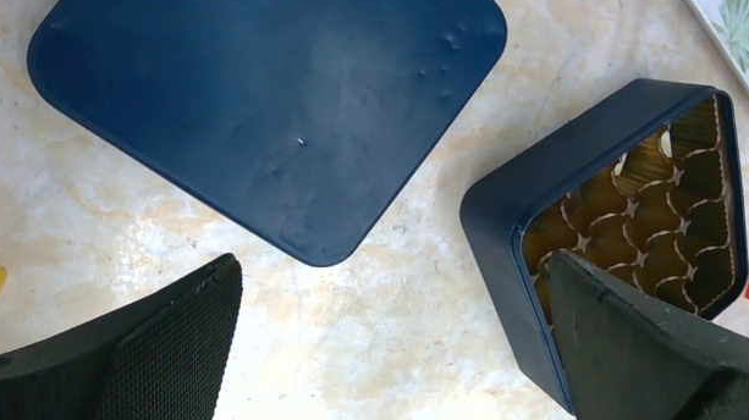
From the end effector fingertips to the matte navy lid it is 6.1 inches.
